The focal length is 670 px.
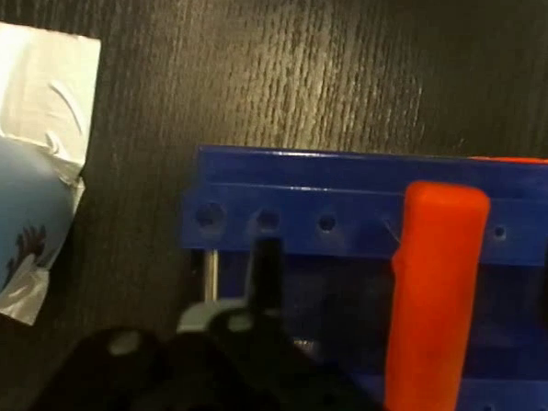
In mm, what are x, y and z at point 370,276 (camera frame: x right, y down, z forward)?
(29, 22, 203)

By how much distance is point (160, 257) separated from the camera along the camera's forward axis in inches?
13.62

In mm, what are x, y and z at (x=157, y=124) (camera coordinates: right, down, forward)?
(-57, -40, 343)

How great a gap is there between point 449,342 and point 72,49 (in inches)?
9.34

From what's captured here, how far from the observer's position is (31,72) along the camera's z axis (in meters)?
0.337

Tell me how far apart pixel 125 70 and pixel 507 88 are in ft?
0.625

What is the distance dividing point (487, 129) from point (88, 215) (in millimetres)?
206

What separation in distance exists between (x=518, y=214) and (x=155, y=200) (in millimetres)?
198

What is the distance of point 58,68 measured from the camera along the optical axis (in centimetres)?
33.7

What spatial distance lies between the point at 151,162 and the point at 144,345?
0.239 m

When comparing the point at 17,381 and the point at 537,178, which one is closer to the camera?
the point at 537,178

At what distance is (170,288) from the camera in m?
0.346

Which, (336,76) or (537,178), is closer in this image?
(537,178)

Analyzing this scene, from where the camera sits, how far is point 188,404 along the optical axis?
11.3 centimetres

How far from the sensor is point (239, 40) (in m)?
0.340

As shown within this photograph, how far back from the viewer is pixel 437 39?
33.9 cm

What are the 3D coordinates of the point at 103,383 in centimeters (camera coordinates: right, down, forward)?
(-2.6, 2.7, 10.1)

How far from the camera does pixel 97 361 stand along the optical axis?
0.107 metres

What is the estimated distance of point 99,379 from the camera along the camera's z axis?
4.04 inches

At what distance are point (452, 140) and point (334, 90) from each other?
65 mm

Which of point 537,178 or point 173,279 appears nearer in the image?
point 537,178
